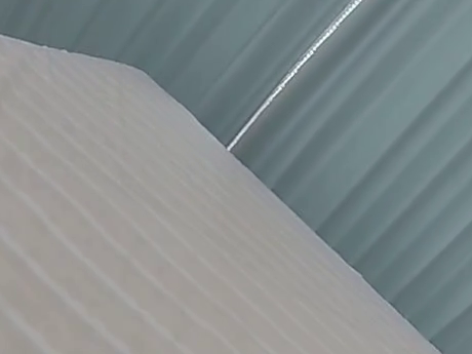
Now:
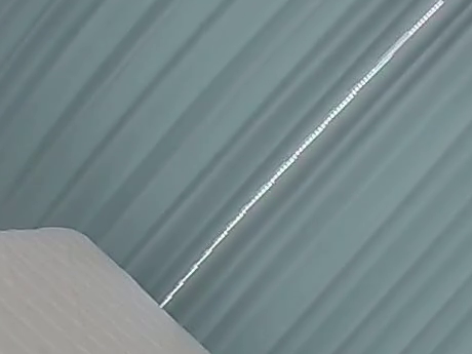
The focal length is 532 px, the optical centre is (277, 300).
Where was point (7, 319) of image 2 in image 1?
[35, 97]
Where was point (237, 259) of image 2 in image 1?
[306, 104]
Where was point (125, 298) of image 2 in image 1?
[178, 122]
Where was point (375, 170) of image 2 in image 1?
[455, 9]
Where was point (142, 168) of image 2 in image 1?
[206, 13]
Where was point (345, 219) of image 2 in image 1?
[422, 61]
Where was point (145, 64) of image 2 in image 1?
out of view
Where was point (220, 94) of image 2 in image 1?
out of view
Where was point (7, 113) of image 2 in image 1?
out of view
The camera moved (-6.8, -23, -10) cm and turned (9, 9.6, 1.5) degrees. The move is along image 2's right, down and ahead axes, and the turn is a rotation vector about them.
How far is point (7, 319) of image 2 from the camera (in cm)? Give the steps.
Same point in image 1: (35, 97)
Lens distortion: too large to triangulate
Estimated depth: about 85.6 cm
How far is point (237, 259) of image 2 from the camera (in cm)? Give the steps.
Same point in image 1: (306, 104)
Lens distortion: too large to triangulate
Estimated depth: about 188.4 cm
